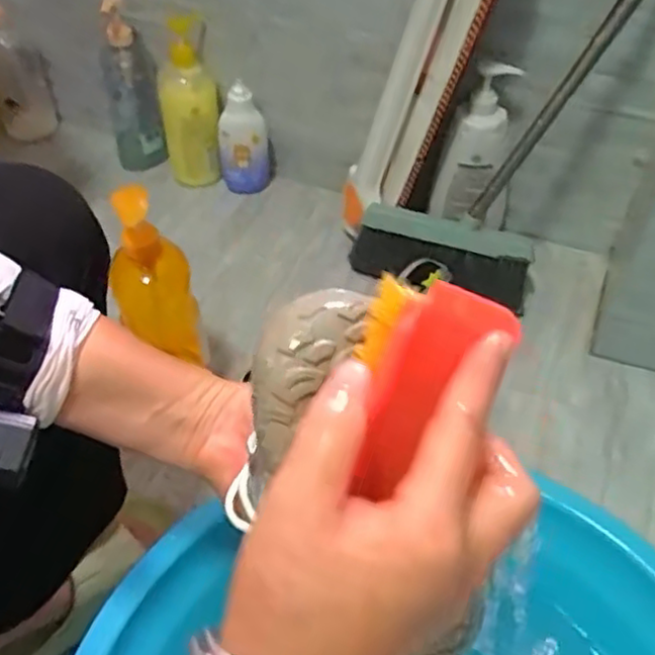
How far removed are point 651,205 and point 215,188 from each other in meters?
0.66

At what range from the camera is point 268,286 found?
1.01 m

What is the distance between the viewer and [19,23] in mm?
1111

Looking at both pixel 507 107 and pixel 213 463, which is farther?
pixel 507 107

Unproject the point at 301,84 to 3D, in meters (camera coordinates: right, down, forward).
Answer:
(-0.037, -0.353, 1.008)

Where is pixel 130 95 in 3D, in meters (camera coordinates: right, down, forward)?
(-0.309, -0.364, 1.089)

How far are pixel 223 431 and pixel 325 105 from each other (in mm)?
723

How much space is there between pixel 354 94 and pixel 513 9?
0.25 m

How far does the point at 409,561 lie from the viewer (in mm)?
218

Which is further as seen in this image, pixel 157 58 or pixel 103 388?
pixel 157 58

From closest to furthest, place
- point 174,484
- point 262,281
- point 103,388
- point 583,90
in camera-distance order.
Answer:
point 103,388 < point 174,484 < point 583,90 < point 262,281

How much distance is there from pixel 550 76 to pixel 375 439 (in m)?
0.74

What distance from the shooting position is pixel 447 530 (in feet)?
0.73

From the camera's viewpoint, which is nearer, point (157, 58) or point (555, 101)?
point (555, 101)

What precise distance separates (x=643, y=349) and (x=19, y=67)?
3.494 feet

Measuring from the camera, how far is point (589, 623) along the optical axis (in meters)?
0.55

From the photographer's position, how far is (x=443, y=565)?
0.22 meters

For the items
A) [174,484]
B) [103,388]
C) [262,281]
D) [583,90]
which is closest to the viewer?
[103,388]

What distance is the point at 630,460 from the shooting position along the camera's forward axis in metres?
0.80

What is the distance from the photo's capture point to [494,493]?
0.26 meters

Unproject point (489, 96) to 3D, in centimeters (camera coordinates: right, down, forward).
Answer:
(20.3, -28.9, 86.7)

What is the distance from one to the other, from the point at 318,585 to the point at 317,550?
0.034ft

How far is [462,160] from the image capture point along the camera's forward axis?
0.92 metres
